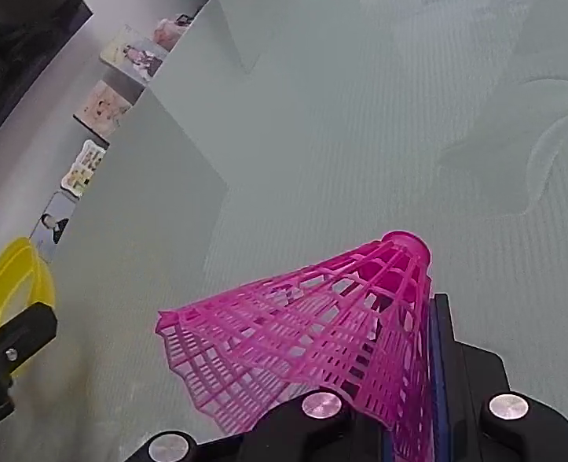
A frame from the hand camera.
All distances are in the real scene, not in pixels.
### What's the spatial distance between the spot at pixel [271, 200] and the spot at pixel [426, 58]?
121 mm

### How far is it from the spot at pixel [470, 409] over to the spot at pixel [109, 317]?
236 mm

### How far is the spot at pixel [86, 179] located from the spot at pixel [45, 327]?
1109 mm

### Looking at this photo, what's the depth of the spot at pixel [271, 200]?
252 mm

### As seen in the photo, which lies farther from the camera: the spot at pixel [45, 327] or the spot at pixel [341, 310]?
the spot at pixel [45, 327]

